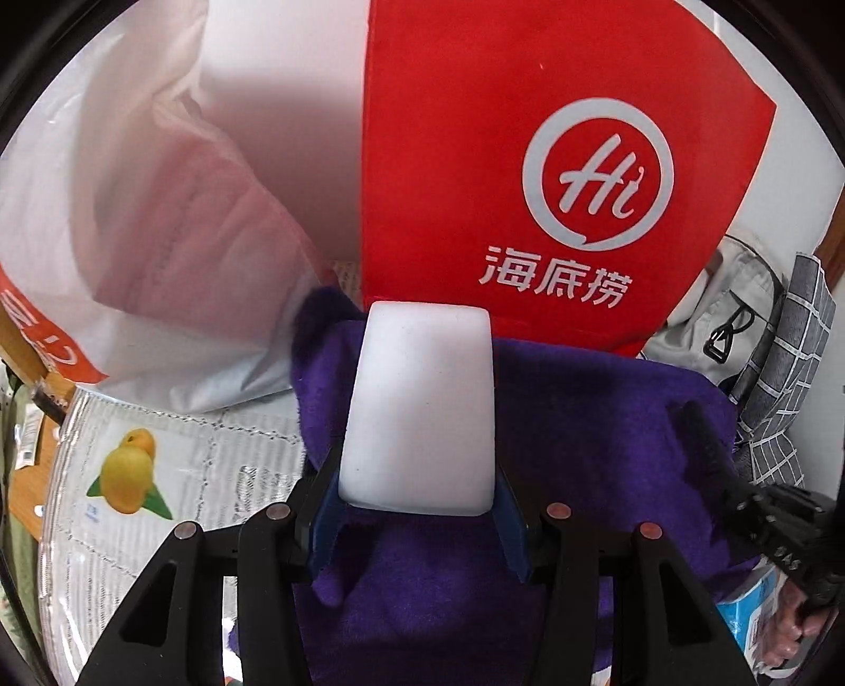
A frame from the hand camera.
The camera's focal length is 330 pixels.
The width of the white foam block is 4.7 cm.
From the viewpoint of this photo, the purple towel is 21.7 cm away.
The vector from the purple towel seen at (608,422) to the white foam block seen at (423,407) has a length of 18.6 cm.
